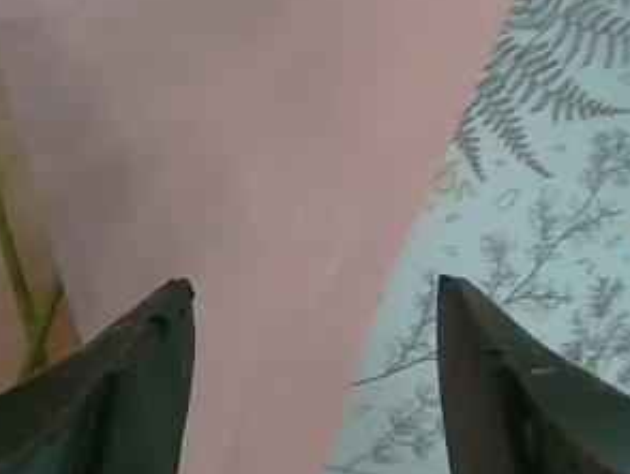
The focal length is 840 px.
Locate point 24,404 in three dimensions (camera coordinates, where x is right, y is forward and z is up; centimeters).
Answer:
(-3.1, 9.2, -1.8)

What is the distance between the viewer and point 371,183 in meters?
0.307

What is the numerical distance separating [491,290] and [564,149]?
0.207 ft

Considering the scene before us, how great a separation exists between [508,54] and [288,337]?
0.136 m

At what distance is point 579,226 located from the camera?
337mm

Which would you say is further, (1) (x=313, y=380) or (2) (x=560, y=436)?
(1) (x=313, y=380)

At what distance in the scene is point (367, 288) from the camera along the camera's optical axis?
1.056 feet

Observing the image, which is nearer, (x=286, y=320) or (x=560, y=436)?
(x=560, y=436)

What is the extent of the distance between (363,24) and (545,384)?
20.2 centimetres

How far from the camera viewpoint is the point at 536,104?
0.324 m

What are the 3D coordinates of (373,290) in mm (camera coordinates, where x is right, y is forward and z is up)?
(23, 323, -20)

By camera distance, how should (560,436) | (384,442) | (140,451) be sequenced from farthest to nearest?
(384,442)
(140,451)
(560,436)

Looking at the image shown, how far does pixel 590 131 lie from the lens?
1.086 ft

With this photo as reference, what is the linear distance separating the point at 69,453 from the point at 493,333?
0.195 feet

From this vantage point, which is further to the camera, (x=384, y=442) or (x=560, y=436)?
(x=384, y=442)

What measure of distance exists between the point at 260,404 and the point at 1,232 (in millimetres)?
112

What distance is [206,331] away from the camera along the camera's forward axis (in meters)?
0.299

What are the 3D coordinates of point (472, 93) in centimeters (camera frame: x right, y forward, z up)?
(6.0, 31.8, 5.5)

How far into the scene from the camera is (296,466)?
0.329m

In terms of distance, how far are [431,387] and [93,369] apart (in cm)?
25.0

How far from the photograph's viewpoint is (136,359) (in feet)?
0.347

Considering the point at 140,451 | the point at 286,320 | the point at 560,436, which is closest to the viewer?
the point at 560,436

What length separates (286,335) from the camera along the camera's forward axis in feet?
1.028
